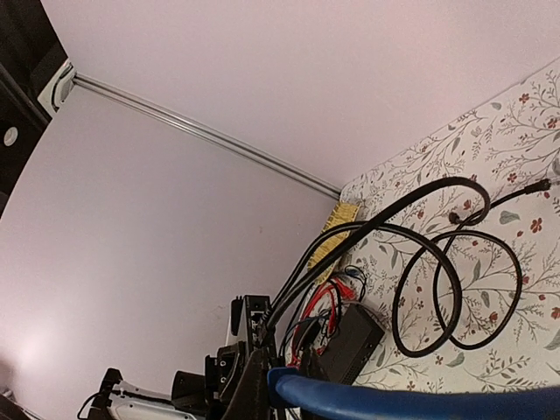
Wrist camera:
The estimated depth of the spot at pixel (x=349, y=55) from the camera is 43.5cm.
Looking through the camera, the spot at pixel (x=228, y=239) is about 82.0cm away.
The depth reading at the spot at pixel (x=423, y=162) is 51.9cm.
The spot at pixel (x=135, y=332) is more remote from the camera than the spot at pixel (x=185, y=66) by 9.6cm.
